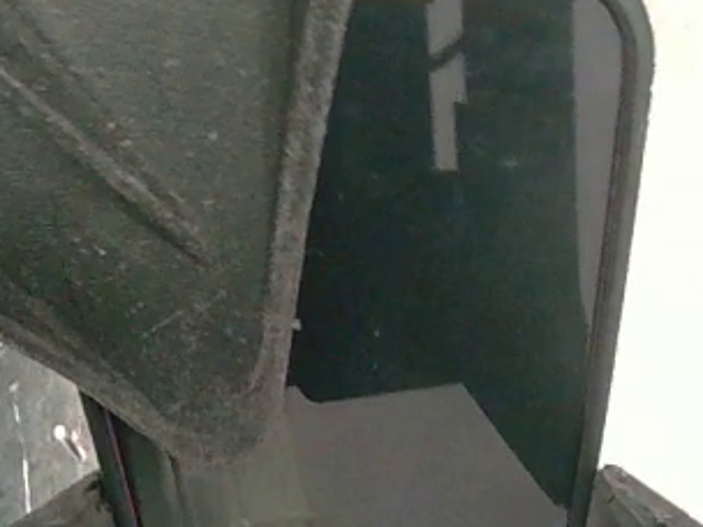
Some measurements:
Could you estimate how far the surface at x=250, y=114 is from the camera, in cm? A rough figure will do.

About 10 centimetres.

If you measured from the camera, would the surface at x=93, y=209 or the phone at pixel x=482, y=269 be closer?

It looks like the surface at x=93, y=209 is nearer.

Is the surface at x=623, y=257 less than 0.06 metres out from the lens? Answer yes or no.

no

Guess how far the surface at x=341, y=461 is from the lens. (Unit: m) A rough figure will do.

0.13 metres or so.

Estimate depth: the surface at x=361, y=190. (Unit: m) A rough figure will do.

I'd say 0.12 metres.

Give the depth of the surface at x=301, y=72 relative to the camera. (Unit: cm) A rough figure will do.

The surface at x=301, y=72 sits about 9 centimetres away.

